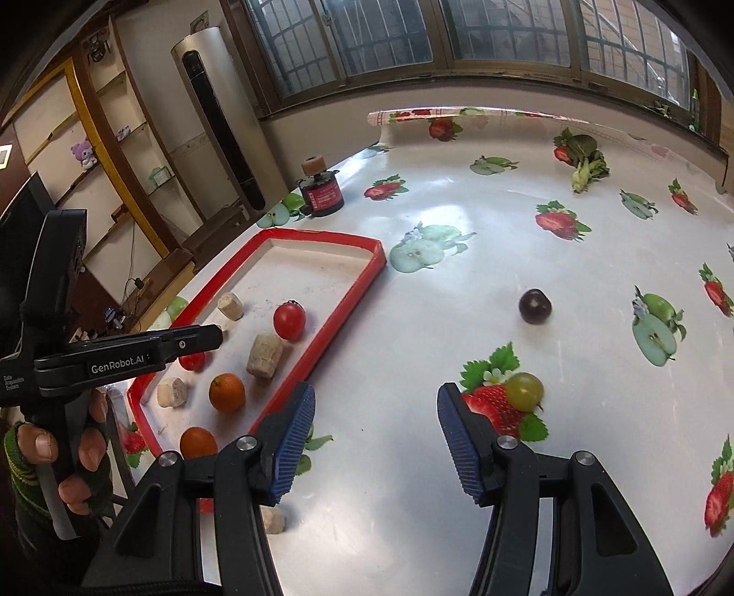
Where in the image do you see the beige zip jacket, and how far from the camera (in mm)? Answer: not in frame
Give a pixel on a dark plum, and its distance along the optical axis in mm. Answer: 534,306, 199mm
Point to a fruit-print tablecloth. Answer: 458,274
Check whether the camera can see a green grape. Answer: yep
